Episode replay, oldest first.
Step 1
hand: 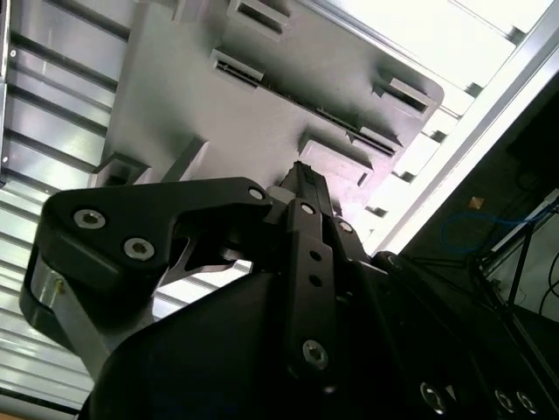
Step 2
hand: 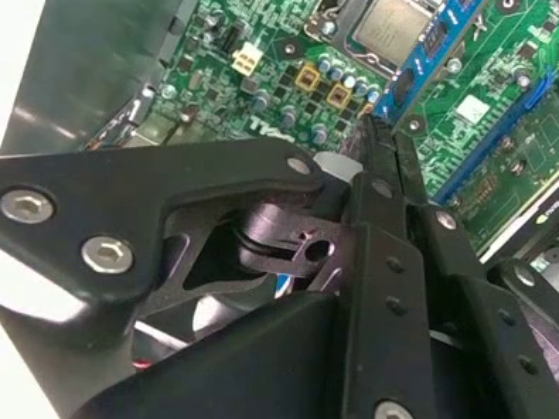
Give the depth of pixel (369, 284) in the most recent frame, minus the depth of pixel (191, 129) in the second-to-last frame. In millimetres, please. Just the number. -182
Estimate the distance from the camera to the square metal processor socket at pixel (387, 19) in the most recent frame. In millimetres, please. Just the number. 256
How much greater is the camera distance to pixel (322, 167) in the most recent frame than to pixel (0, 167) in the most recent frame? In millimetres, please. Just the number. 54
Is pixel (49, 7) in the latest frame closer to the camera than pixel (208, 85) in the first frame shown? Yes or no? Yes.
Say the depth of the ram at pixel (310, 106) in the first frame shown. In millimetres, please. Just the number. 252
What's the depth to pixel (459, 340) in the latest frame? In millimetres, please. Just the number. 95
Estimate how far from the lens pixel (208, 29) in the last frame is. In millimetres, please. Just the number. 281
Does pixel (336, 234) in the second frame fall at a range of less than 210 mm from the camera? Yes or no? Yes.
